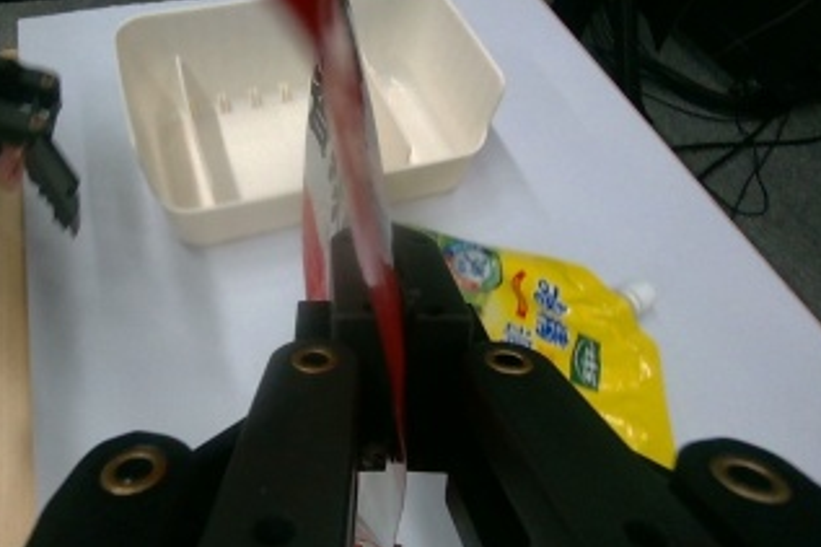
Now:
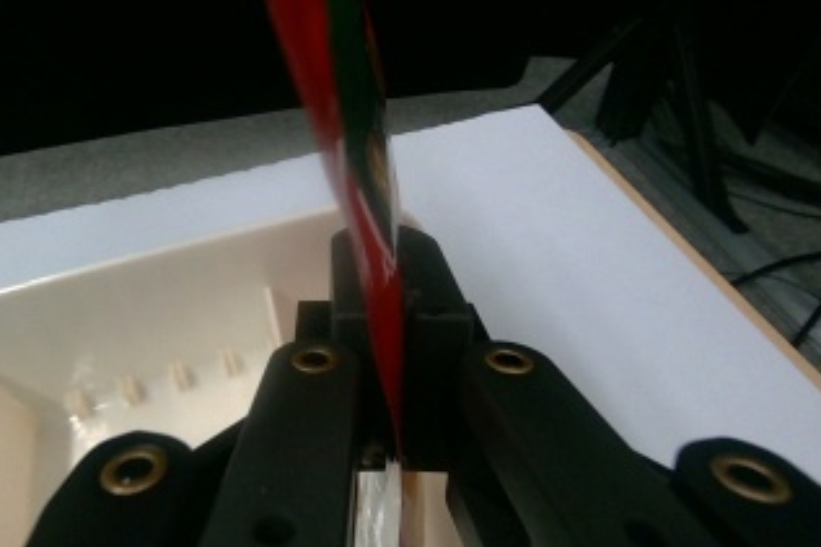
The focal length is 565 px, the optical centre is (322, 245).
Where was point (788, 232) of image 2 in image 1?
[682, 127]
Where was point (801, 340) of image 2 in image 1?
hidden
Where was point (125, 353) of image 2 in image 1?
[258, 69]
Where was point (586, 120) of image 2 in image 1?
hidden
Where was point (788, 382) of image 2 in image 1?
[633, 122]
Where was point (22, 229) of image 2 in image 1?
[145, 10]
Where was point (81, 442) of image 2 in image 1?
[225, 126]
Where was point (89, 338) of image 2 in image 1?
[244, 52]
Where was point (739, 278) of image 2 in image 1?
hidden
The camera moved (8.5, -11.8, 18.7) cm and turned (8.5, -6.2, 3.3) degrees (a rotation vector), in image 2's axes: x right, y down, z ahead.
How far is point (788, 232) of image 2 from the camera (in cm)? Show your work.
In image 1: (682, 127)
Lens distortion: small
Without the rotation = (682, 127) rotated by (-8.5, 6.2, -3.3) degrees = (759, 183)
Disparity in y = 183 - 232 = -49 px
Pixels from centre = 183 - 245 = -62 px
Depth = (focal length * move down - pixels from centre * move ahead) / disparity = (565 * (-11.8) - (-62) * 18.7) / (-49) = (-6667 - (-1159.4)) / (-49) = -5507.6 / (-49) = 112.4 cm
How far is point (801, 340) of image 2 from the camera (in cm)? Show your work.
In image 1: hidden, so can't triangulate
Estimated depth: about 96.3 cm
